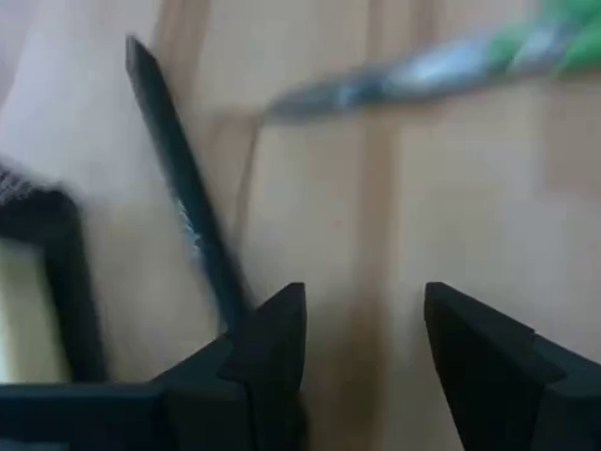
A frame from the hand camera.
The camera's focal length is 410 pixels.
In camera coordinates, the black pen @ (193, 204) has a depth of 12.2 cm.
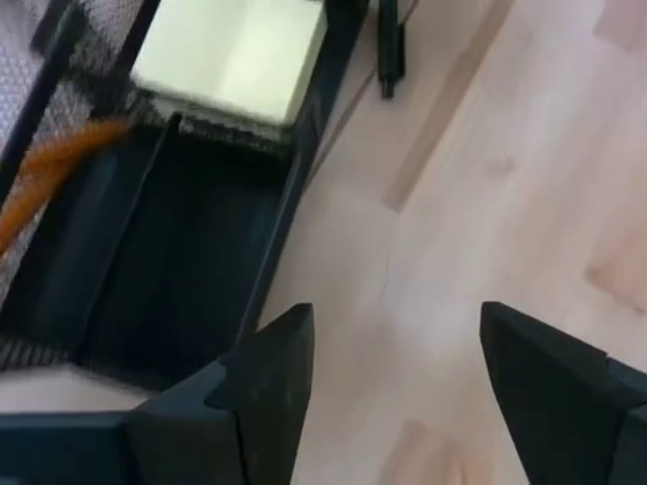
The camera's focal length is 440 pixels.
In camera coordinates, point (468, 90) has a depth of 21.6 cm.
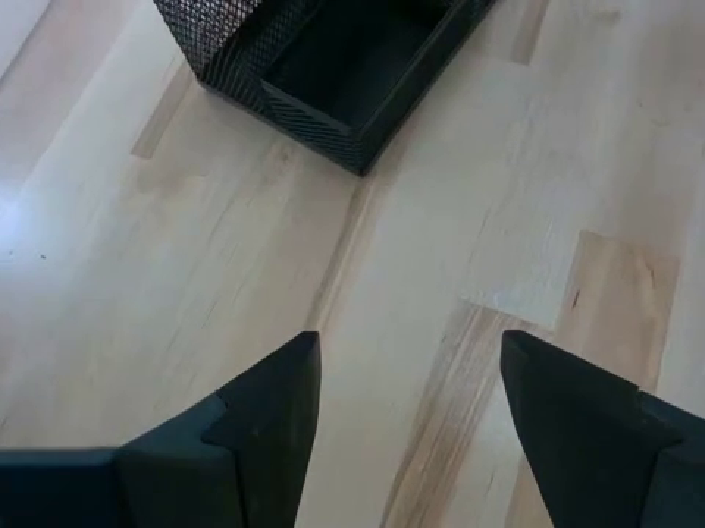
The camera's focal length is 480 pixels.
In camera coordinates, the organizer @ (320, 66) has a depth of 24.4 cm.
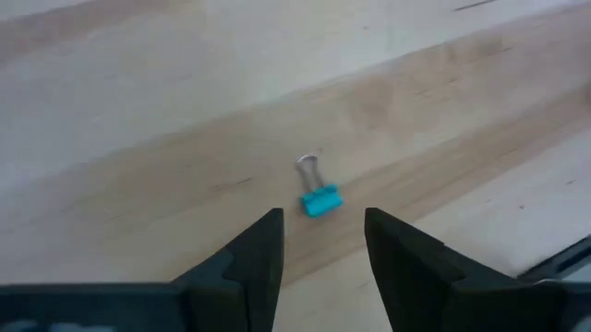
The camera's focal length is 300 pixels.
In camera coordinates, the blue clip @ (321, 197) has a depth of 12.5 cm.
